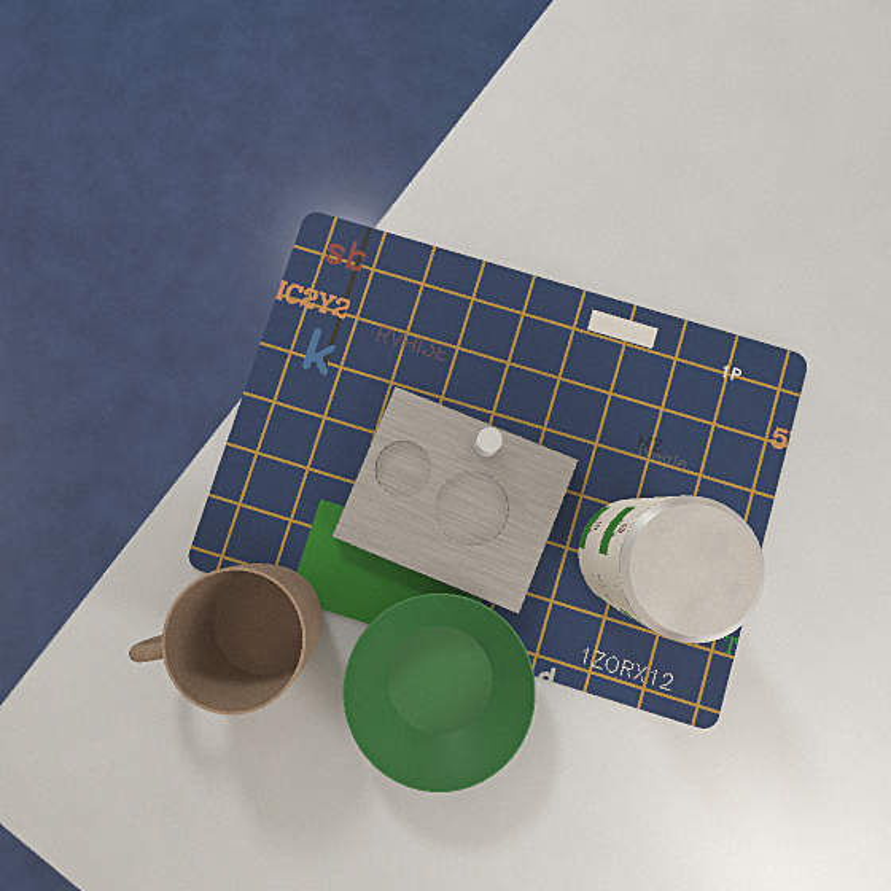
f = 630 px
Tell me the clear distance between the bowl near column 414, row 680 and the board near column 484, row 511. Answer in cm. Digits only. 1.0
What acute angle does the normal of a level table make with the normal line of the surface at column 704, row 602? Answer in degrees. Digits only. 0
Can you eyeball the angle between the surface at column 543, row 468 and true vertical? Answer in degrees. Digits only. 90
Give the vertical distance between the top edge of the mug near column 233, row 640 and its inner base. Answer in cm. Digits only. 6.4
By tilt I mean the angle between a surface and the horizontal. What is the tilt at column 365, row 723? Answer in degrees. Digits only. 51
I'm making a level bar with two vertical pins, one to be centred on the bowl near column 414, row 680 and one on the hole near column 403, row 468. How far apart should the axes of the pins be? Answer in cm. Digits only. 14.0
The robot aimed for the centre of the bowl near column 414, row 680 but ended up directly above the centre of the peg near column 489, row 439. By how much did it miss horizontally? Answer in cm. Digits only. 15.7
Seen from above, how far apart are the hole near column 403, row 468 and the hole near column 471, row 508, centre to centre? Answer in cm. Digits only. 5.2
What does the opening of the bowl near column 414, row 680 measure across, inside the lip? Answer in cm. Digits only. 11.7
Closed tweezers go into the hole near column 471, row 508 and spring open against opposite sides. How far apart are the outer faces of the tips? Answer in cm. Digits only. 4.9
